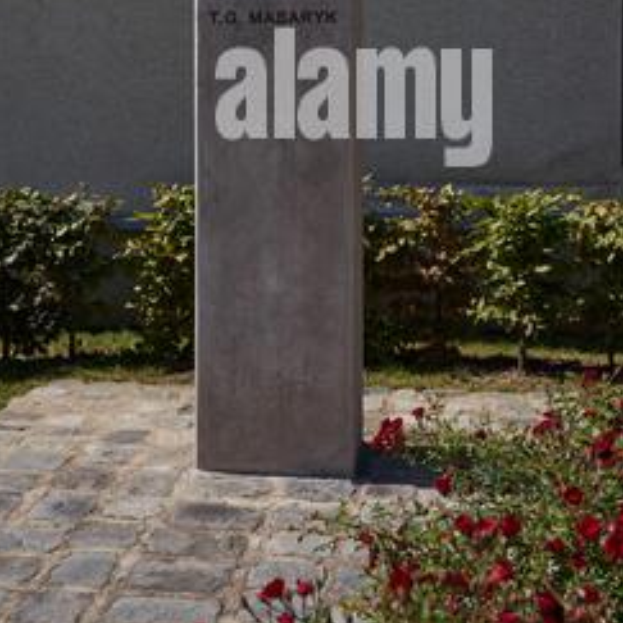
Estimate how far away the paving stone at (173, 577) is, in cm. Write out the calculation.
Opposite edges: (128, 576), (228, 578)
Physical size ≈ 31.4 cm
Size in the image = √((228 − 128)² + (578 − 576)²) = 100 px
Focal length ≈ 1290 px
Distance from the camera = focal length × physical size / size in the image = 1290 × 31.4 / 100 = 405.1 cm
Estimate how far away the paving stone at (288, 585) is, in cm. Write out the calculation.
Opposite edges: (242, 591), (321, 584)
Physical size ≈ 25.2 cm
Size in the image = √((321 − 242)² + (591 − 584)²) = 79 px
Distance from the camera = focal length × physical size / size in the image = 1290 × 25.2 / 79 = 411.5 cm
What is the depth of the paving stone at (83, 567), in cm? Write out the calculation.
Opposite edges: (53, 568), (113, 570)
Physical size ≈ 19.3 cm
Size in the image = √((113 − 53)² + (570 − 568)²) = 60 px
Distance from the camera = focal length × physical size / size in the image = 1290 × 19.3 / 60 = 414.9 cm
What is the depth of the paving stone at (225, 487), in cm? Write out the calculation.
Opposite edges: (184, 480), (280, 491)
Physical size ≈ 37.7 cm
Size in the image = √((280 − 184)² + (491 − 480)²) = 97 px
Distance from the camera = focal length × physical size / size in the image = 1290 × 37.7 / 97 = 501.4 cm
